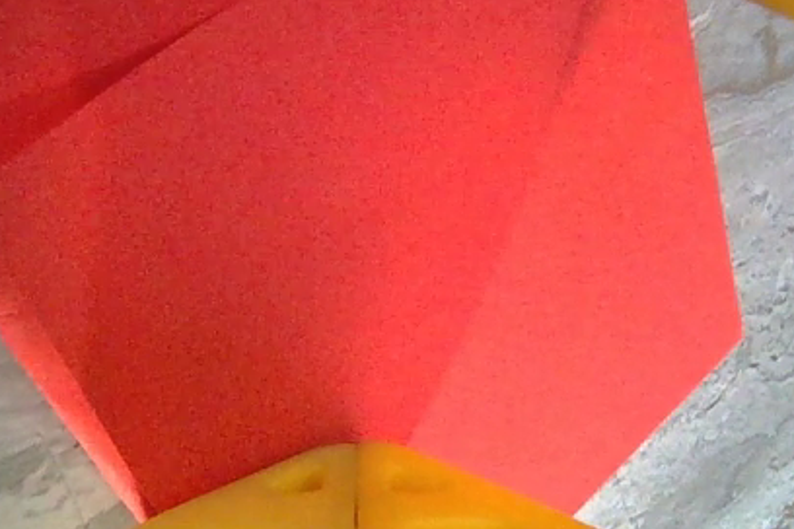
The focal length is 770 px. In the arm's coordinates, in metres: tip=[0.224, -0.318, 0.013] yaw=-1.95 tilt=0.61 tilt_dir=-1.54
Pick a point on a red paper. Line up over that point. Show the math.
Red paper: at (265, 57)
Where the gripper would land: (344, 482)
Gap right in the image ≈ -0.010 m
Gap up in the image ≈ 0.052 m
Image right, in the arm's axes = (cos(yaw), sin(yaw)) = (cos(-1.95), sin(-1.95)) = (-0.370, -0.929)
Image up, in the arm's axes = (-sin(yaw), cos(yaw)) = (0.929, -0.370)
Move = gap right · image right + gap up · image up = -0.010 · (-0.370, -0.929) + 0.052 · (0.929, -0.370) = (0.052, -0.010) m
Target = tip + move = (0.224, -0.318) + (0.052, -0.010) = (0.276, -0.328) m
Distance to move = √(0.052² + (-0.010)²) = 0.053 m
Already lined up (within 0.02 m)? 0.053 ≥ 0.02, so no
